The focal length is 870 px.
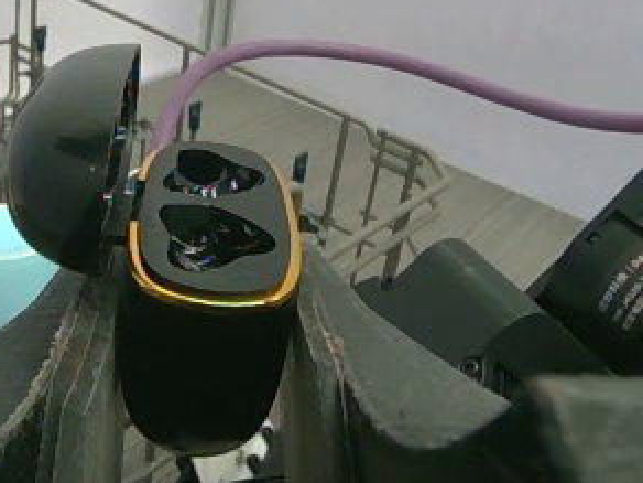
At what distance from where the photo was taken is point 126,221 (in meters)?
0.11

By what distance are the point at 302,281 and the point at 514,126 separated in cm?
77.7

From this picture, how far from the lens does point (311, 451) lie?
9.2 cm

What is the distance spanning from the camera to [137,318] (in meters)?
0.11

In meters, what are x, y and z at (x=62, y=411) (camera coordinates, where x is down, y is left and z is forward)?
(0.015, 0.024, 0.078)

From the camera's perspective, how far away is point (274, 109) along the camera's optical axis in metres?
0.94

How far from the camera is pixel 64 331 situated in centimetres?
9.7

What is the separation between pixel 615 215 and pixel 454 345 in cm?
10.3

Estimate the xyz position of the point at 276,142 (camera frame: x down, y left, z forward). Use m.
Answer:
(-0.100, 0.047, 0.868)

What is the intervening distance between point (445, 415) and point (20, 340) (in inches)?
1.86

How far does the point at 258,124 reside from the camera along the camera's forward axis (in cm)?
89.7

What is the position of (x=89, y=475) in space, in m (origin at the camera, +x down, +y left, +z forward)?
(0.024, 0.024, 0.090)

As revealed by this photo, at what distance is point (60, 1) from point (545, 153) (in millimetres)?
501

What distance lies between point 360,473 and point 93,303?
5.9 cm

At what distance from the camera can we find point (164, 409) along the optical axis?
0.12 metres

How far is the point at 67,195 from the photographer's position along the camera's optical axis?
0.329ft

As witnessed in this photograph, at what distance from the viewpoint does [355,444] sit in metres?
0.07
